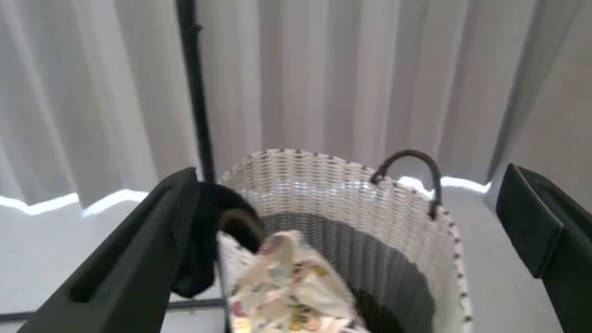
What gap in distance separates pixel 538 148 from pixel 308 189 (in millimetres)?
868

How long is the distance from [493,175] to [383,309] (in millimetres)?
895

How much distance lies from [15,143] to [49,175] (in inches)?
5.43

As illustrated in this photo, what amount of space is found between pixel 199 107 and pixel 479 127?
1063 mm

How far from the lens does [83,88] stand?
4.062ft

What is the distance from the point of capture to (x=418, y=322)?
69.3 centimetres

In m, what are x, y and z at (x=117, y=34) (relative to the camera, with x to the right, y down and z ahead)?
(-0.490, -0.362, 1.159)

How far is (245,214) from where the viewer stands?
51.8 cm

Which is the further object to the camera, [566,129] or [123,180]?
[123,180]

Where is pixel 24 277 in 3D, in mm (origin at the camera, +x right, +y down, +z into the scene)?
(-722, 296, 1095)

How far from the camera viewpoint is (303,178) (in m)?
0.840

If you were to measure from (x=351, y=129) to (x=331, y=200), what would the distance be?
1.890 feet

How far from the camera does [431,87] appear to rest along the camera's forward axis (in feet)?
4.241

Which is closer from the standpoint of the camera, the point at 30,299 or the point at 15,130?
the point at 30,299

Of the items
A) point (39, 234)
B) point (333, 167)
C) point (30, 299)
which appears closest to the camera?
point (333, 167)

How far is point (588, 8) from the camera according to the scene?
112.0 cm

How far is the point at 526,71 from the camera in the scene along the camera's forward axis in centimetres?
128.6

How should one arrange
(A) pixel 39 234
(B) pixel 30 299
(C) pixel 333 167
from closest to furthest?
(C) pixel 333 167
(B) pixel 30 299
(A) pixel 39 234

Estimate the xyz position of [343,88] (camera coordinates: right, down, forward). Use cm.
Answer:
(15.0, -24.3, 127.7)

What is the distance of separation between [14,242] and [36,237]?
5.8 cm

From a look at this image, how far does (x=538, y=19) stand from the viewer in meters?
1.210

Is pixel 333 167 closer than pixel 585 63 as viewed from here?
Yes

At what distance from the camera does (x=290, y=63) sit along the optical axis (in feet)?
4.029
